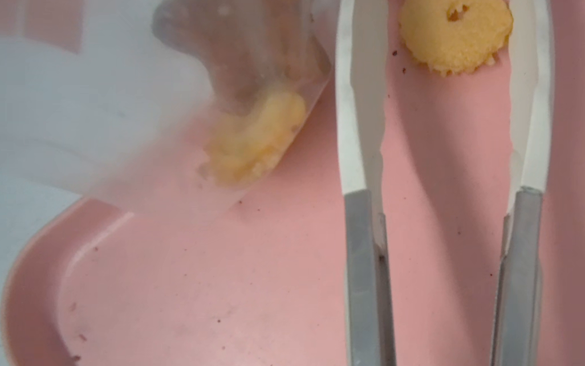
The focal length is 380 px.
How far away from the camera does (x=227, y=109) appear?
0.17m

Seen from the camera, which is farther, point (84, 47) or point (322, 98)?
point (84, 47)

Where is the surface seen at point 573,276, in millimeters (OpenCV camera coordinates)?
(100, 31, 115)

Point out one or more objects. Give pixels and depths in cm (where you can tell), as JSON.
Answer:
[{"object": "star", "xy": [240, 19]}, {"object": "bag", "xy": [20, 79], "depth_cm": 21.0}, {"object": "ring cookie", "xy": [456, 22]}, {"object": "yellow cookie", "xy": [257, 133], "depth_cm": 15.5}, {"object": "tray", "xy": [257, 358], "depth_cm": 15.0}]

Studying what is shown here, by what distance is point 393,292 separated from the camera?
0.14 m

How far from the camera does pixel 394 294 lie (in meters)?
0.14

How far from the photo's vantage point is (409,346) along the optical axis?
5.12 inches

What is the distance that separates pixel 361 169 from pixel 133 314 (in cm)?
11.5

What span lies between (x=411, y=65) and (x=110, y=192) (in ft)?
0.43

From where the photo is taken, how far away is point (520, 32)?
12.4cm

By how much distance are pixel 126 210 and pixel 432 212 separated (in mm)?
123

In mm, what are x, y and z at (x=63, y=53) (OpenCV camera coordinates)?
(-89, -47, 206)

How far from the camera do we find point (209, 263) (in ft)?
0.55

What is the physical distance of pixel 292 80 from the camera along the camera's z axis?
15.5 cm

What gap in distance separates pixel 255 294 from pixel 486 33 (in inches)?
5.22

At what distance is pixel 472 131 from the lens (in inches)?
5.54

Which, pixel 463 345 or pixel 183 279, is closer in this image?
pixel 463 345

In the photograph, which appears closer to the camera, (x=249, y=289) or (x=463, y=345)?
(x=463, y=345)
